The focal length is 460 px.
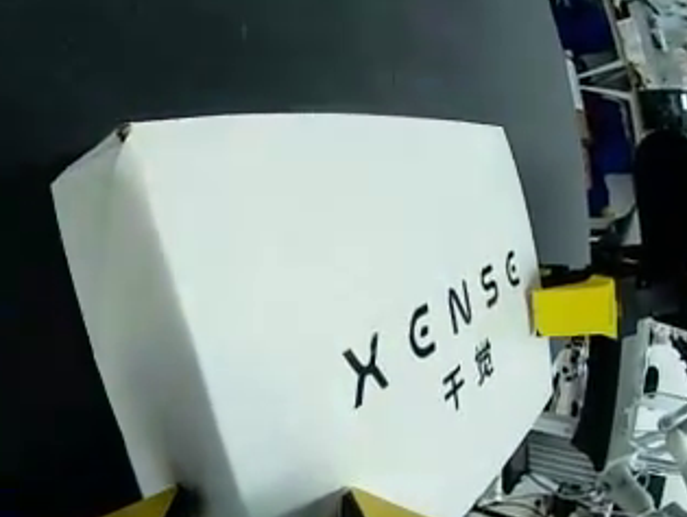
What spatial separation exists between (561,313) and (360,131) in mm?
124

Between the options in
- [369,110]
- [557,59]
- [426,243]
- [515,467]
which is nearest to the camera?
[426,243]

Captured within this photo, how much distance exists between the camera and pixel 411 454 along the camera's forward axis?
0.406 feet

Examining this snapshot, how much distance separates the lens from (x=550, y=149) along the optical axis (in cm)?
44.0

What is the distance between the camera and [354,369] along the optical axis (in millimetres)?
108

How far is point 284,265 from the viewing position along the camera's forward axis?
0.097 meters

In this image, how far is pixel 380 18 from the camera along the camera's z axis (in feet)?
0.701

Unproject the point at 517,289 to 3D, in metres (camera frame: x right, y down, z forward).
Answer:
(0.078, 0.011, 0.194)

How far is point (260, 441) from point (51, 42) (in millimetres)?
116

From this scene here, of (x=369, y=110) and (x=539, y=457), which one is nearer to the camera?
(x=369, y=110)

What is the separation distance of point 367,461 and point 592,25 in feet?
14.906

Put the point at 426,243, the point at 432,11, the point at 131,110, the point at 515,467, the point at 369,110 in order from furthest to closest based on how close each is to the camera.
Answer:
1. the point at 515,467
2. the point at 432,11
3. the point at 369,110
4. the point at 426,243
5. the point at 131,110

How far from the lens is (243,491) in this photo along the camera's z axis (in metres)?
0.081

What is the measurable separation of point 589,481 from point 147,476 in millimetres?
2005

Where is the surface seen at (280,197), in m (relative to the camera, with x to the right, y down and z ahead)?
(-0.013, -0.013, 0.099)

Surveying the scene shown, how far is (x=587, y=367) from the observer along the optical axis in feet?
3.856

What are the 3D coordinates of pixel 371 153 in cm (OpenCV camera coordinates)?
(0.9, -3.0, 13.1)

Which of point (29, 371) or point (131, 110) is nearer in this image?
point (29, 371)

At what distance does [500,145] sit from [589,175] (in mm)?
4310

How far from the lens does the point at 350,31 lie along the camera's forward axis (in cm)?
19.3

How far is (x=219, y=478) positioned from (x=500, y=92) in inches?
13.43

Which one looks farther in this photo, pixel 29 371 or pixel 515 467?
pixel 515 467

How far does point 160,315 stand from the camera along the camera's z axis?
0.082 m
